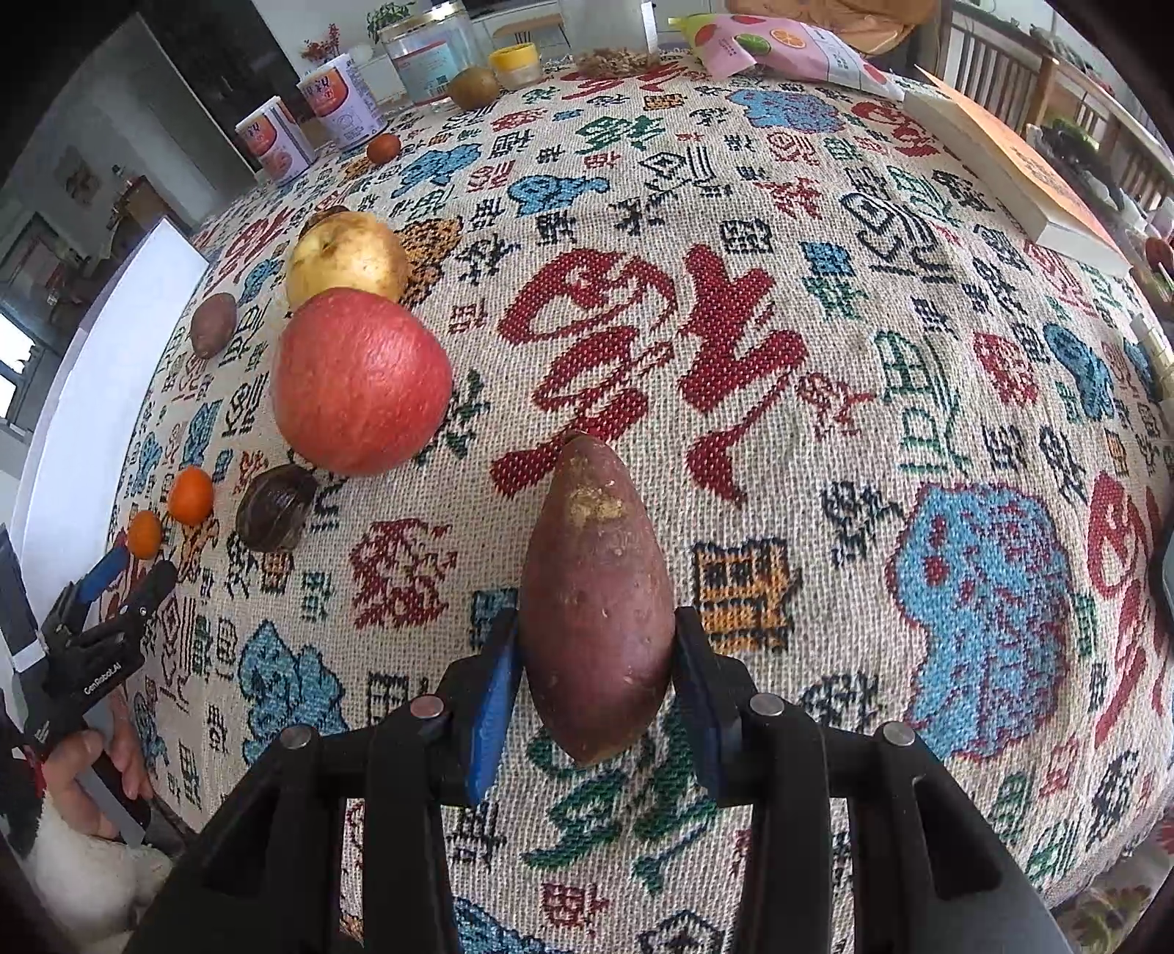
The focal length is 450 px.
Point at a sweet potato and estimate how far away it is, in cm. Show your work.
Position in the image: (596, 591)
Edge pixels: (519, 599), (673, 599)
Size in pixels = 673 - 519 = 154 px
Physical size ≈ 3.6 cm
Depth = focal length · physical size / size in pixels = 450 · 3.6 / 154 = 10.5 cm
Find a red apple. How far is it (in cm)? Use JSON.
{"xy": [360, 376], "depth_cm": 11.5}
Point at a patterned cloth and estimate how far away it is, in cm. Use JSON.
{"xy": [886, 425], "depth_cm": 13.0}
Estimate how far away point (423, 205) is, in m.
0.23
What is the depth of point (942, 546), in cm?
11.6
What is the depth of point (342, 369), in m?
0.11
